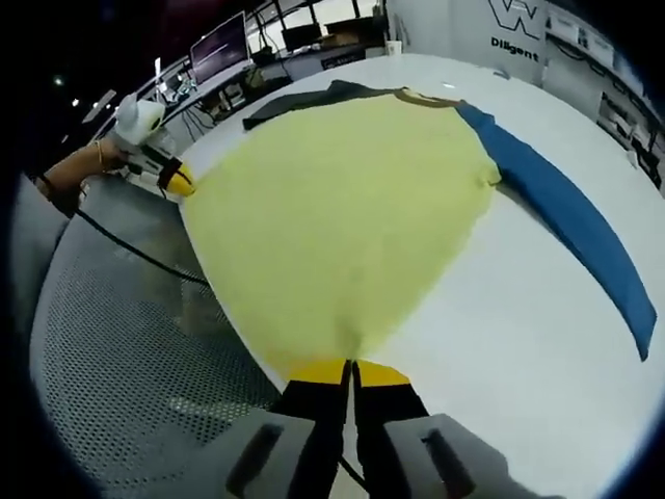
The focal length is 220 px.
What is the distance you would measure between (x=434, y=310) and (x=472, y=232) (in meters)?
0.073

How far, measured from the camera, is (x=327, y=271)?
16.0cm

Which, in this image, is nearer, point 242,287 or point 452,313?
point 452,313

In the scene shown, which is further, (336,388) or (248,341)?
(248,341)

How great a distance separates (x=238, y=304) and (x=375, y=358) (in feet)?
0.375

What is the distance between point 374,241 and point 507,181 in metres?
0.184

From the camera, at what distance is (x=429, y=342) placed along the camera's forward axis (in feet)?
0.402

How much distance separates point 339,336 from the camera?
13.3 cm

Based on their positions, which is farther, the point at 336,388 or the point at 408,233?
the point at 408,233

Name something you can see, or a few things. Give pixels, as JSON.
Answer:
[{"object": "perforated floor", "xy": [113, 352]}]

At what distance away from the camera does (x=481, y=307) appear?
0.417 ft

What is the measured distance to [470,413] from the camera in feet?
0.299

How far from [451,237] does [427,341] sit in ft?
0.262

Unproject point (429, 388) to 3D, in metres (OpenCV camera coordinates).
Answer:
(0.051, 0.077, 0.108)

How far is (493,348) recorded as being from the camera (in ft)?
0.362

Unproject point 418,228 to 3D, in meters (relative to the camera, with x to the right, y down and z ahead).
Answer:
(0.058, -0.024, 0.162)

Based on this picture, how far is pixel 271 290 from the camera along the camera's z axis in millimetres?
161

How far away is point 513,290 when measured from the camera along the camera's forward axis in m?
0.127
